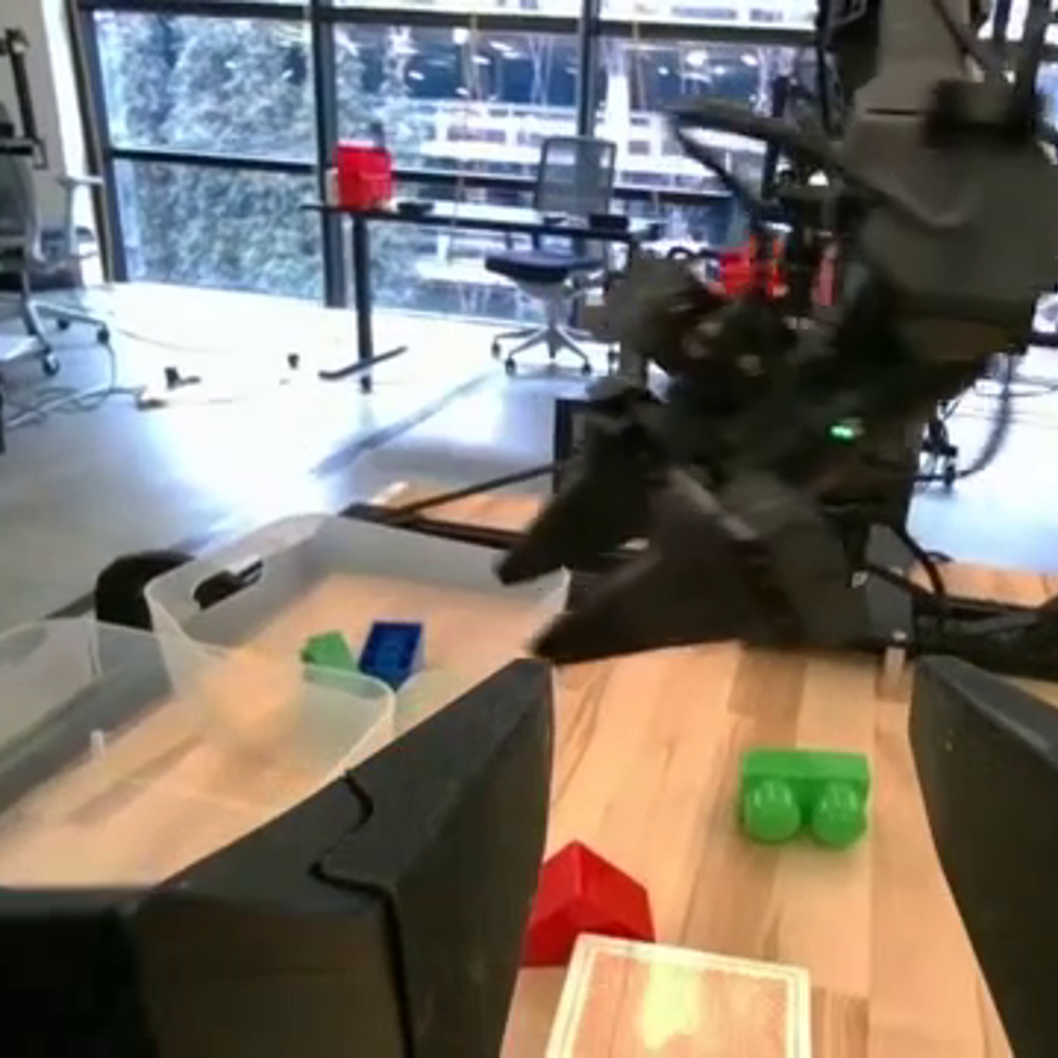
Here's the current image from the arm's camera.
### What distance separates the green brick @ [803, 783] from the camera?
0.463 m.

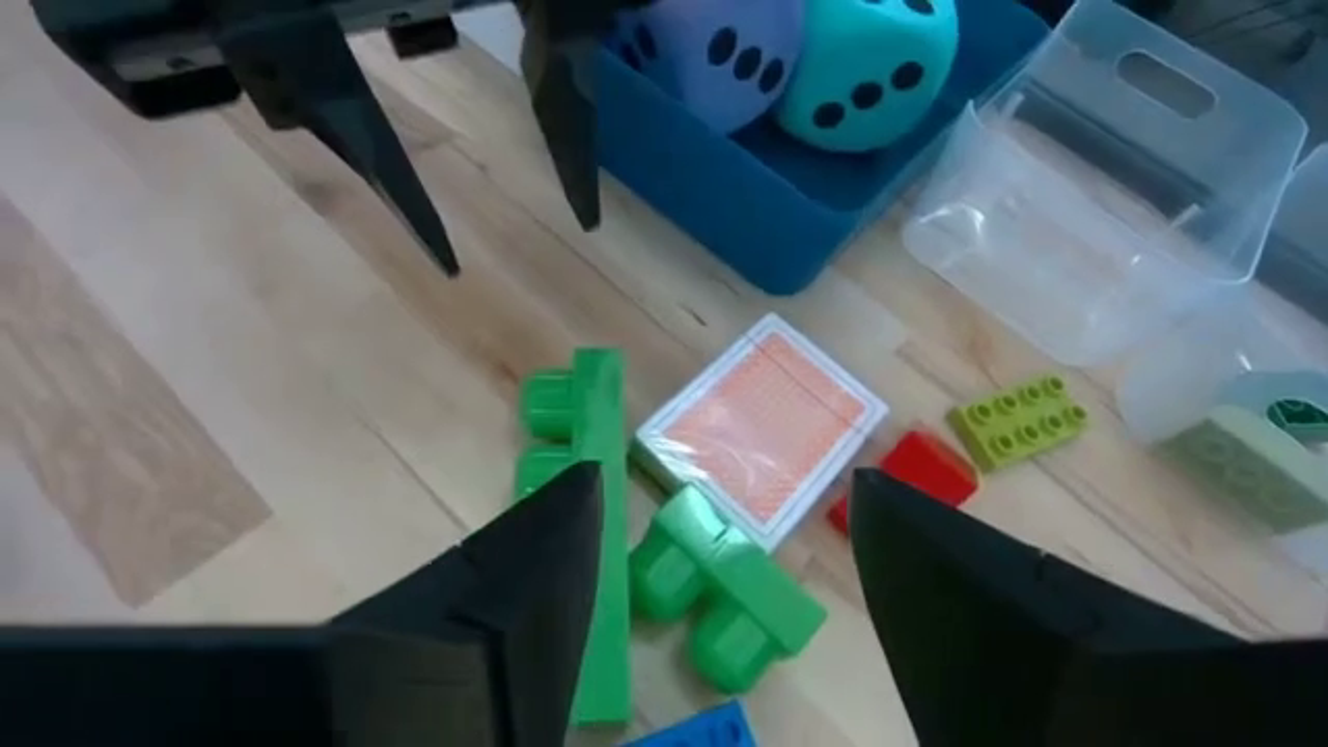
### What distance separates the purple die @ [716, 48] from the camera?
0.303 m.

